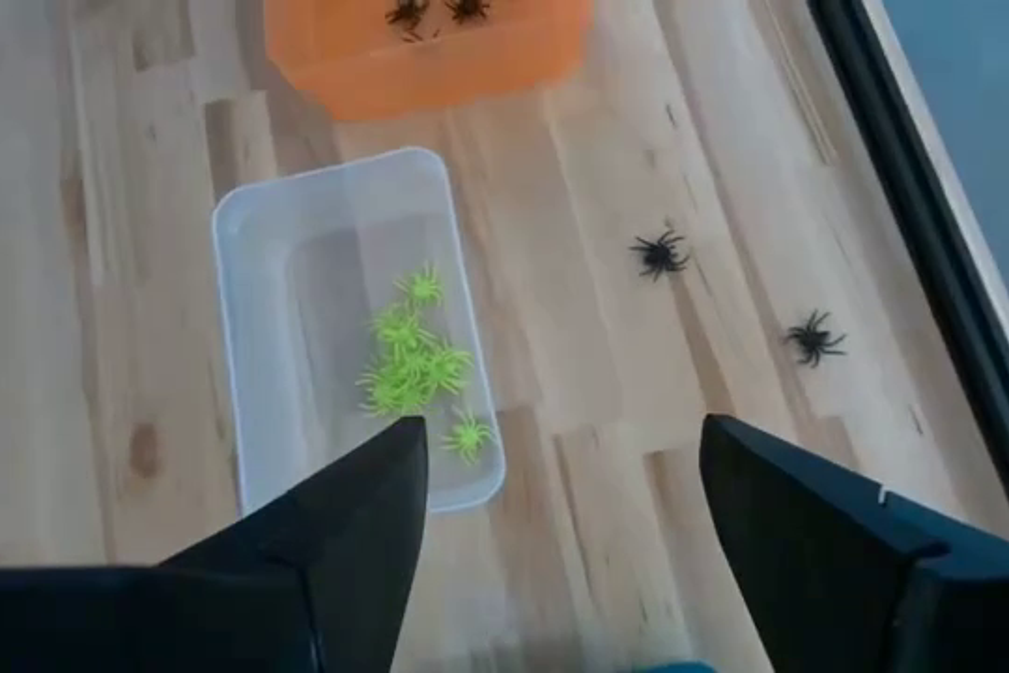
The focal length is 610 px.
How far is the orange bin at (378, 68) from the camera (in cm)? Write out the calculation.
Physical size ≈ 18.2 cm
Edges: (273, 59), (580, 59)
Apparent size = 580 − 273 = 307 px
Depth = focal length × physical size / apparent size = 610 × 18.2 / 307 = 36.2 cm
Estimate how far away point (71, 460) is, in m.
0.364
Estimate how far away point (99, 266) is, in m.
0.390
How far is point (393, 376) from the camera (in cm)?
35.6
